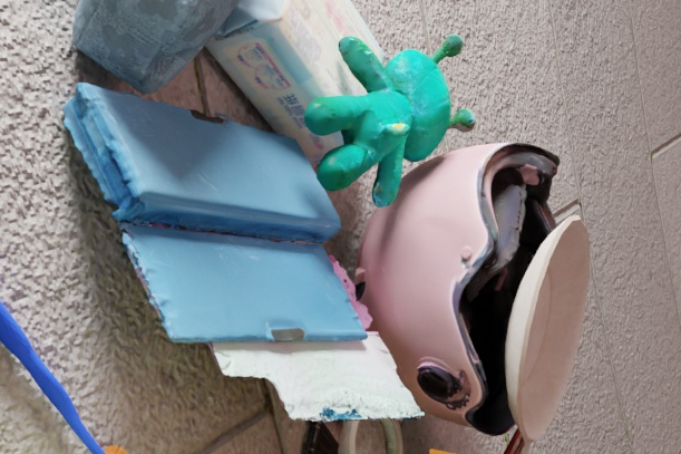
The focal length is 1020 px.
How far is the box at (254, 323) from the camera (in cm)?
71.7
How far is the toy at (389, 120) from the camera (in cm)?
77.8
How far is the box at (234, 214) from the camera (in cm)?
68.5
